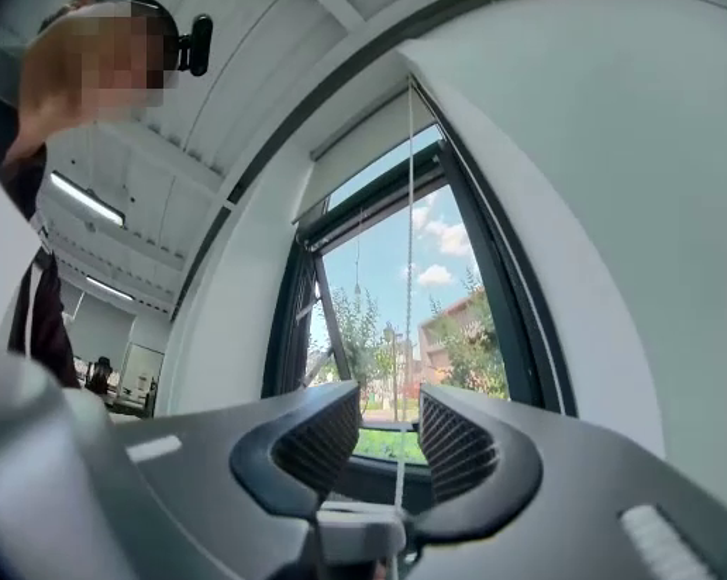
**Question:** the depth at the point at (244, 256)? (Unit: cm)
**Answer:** about 71.9 centimeters

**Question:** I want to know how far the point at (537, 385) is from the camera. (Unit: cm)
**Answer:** about 22.5 centimeters

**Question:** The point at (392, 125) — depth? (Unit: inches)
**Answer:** about 27.6 inches

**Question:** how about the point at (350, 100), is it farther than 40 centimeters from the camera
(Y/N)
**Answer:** Y

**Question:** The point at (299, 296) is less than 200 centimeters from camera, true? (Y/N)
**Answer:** Y

